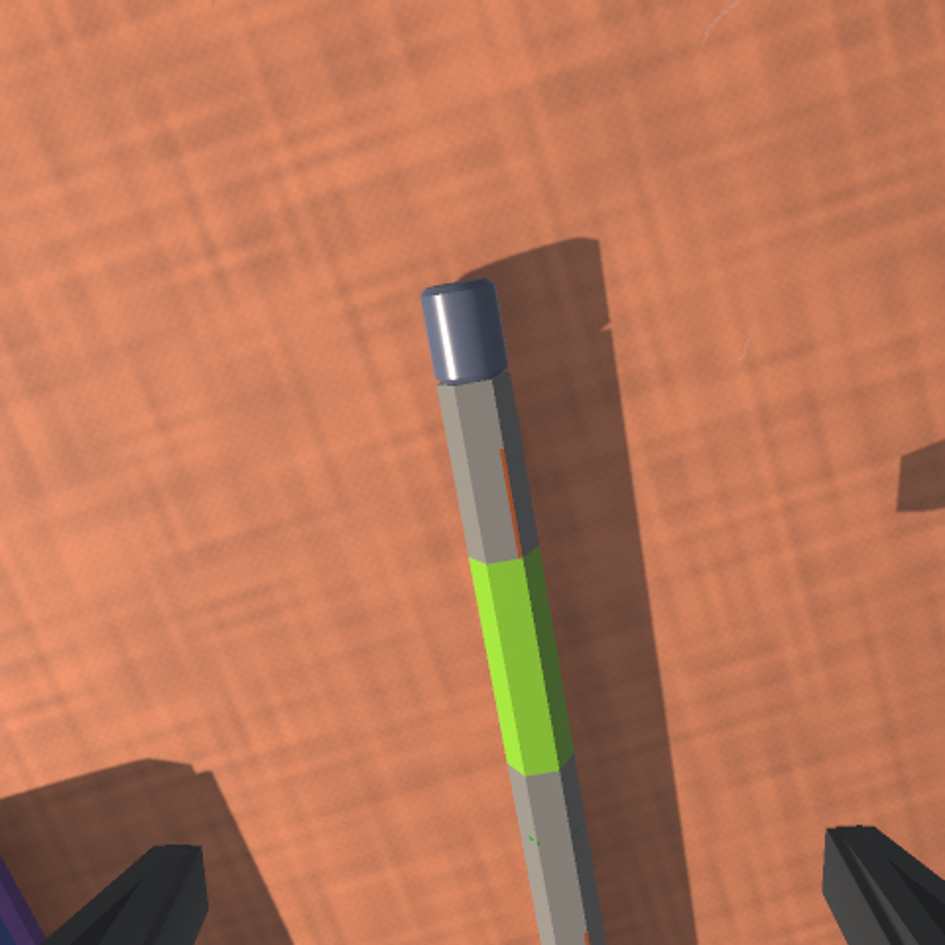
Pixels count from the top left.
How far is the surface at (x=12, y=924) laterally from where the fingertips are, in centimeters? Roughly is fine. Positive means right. -8
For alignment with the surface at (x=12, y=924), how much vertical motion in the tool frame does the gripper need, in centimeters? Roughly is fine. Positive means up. -4
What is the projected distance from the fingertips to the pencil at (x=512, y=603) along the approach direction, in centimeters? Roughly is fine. 4
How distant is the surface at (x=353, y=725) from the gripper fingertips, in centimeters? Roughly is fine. 6
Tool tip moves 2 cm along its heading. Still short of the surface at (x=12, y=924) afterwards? Yes.
